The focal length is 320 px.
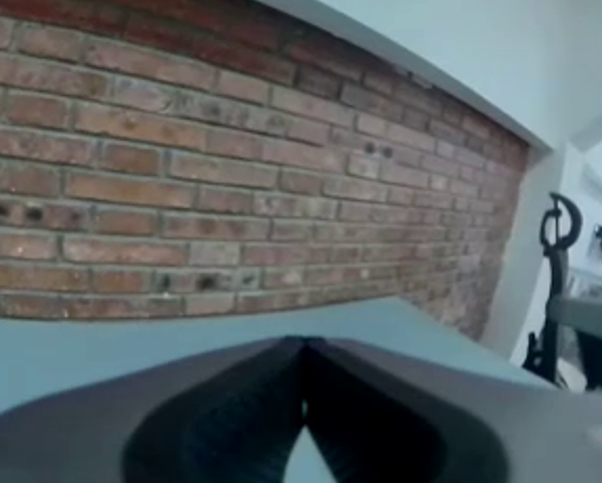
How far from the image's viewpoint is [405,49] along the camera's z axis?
58.6 cm

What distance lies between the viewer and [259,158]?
0.634m

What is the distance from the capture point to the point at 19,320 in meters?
0.474

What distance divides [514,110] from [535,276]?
34.73 inches

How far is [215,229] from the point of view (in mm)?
631

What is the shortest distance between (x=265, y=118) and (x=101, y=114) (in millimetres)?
312

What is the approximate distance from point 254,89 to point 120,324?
539 mm

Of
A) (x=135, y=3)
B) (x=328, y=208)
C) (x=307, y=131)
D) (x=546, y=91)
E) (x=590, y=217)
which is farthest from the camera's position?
(x=590, y=217)

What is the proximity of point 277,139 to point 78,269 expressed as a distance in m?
0.467

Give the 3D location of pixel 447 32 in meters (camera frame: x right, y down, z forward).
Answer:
(0.366, -0.501, 0.633)

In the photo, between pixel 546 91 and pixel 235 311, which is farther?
pixel 546 91

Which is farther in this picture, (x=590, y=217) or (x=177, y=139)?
(x=590, y=217)

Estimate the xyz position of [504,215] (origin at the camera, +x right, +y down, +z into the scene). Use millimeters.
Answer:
(972, -102, 1368)

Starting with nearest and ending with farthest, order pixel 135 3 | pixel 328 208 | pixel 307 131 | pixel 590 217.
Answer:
pixel 135 3, pixel 307 131, pixel 328 208, pixel 590 217

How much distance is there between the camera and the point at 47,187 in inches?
17.45

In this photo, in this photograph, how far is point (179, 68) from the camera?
494 millimetres

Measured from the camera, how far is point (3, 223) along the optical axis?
41.8cm

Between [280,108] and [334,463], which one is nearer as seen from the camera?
[334,463]

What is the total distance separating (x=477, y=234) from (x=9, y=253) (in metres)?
1.479

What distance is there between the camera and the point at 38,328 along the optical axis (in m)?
0.478

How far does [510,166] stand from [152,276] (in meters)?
1.490

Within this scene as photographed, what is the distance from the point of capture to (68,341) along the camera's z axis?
1.578 ft

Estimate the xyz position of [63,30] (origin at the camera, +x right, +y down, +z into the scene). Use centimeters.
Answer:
(-39.0, -33.0, 37.2)
